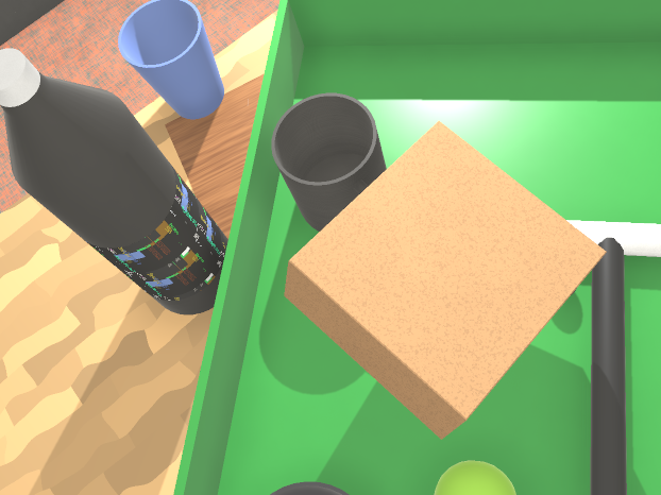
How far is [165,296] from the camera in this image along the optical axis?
63.4cm

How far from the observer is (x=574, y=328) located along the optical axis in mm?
604

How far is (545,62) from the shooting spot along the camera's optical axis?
71.2 cm

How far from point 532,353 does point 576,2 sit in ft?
1.046

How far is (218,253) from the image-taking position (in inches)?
25.06

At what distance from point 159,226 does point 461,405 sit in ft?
0.822

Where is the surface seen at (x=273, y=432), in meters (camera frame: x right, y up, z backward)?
(-0.048, -0.156, -0.617)

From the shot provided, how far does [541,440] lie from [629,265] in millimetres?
166

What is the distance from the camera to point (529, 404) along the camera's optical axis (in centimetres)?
58.7

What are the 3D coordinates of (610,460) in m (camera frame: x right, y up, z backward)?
(0.203, -0.154, -0.536)

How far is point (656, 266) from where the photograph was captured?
2.009 ft

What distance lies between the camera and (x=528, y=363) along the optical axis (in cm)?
60.0

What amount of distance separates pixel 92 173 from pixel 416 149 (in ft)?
0.751

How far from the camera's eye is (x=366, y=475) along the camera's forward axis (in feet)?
1.931

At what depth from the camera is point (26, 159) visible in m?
0.455

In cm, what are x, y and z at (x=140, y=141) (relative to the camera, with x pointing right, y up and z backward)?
(-12.8, 7.2, -49.3)
